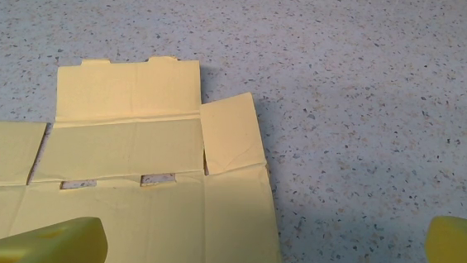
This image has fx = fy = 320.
The vertical component of the yellow paper box at 193,240's offset from the gripper axis, in the wrist image, is 63 millimetres down.
The side of the gripper that the yellow paper box at 193,240 is on is the left.
Along the gripper's pointing direction, the yellow paper box at 193,240 lies ahead of the fingertips by 54 millimetres.
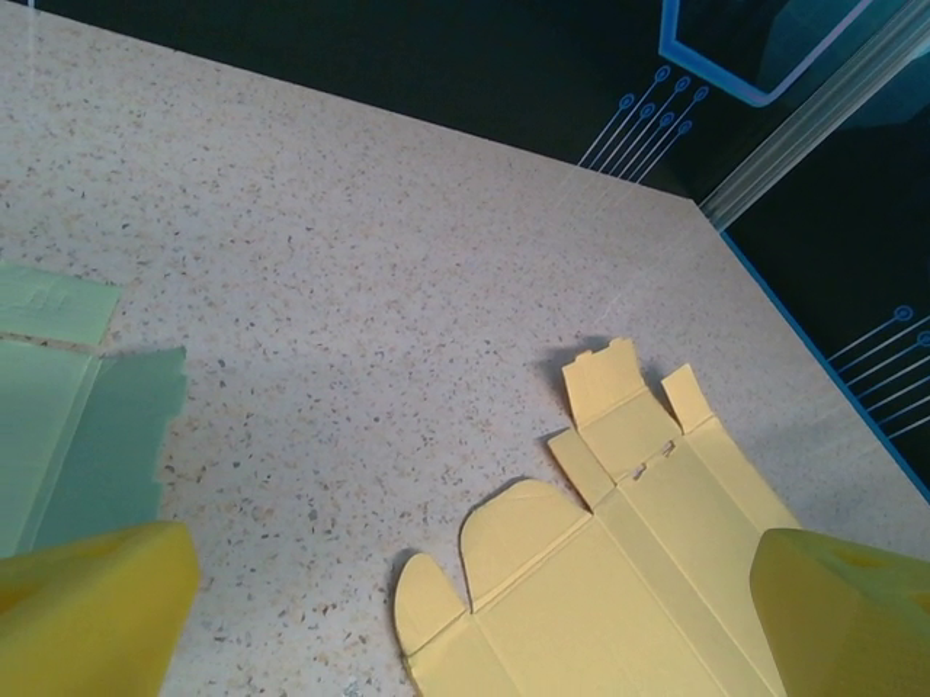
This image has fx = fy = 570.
The vertical component of the yellow paper box at 621,596's offset from the gripper axis, in the wrist image, is 185 millimetres down.
The side of the gripper that the yellow paper box at 621,596 is on is the right.
Along the gripper's pointing direction, the yellow paper box at 621,596 lies ahead of the fingertips by 144 millimetres.
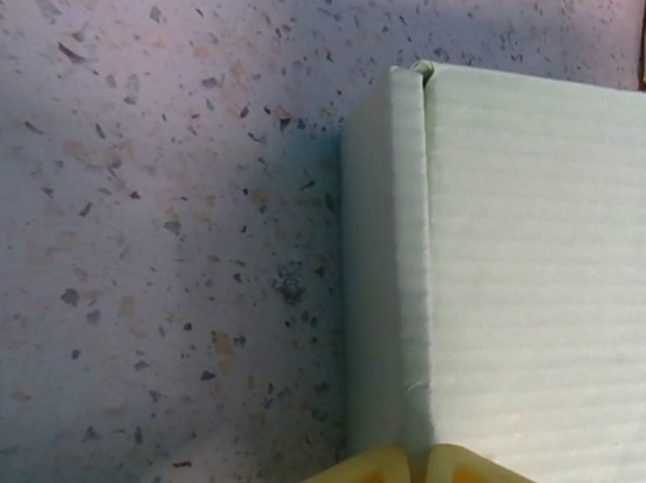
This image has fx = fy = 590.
The vertical component of the paper box at 625,295's offset from the gripper axis, in the wrist image, is 14 millimetres up.
The side of the gripper that the paper box at 625,295 is on is the right.
Along the gripper's pointing direction, the paper box at 625,295 lies ahead of the fingertips by 35 millimetres.
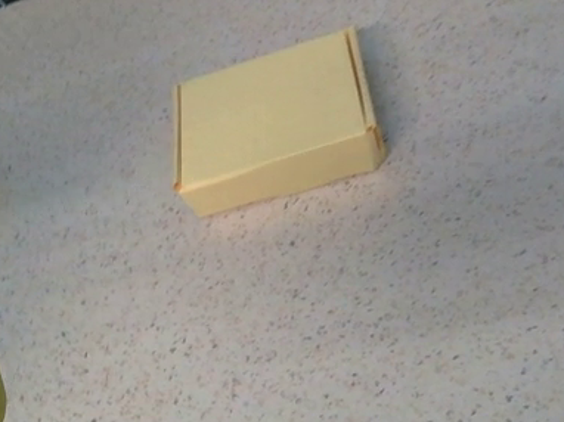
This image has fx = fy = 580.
Along the gripper's pointing direction, the yellow box at 281,123 lies ahead of the fingertips by 318 millimetres.
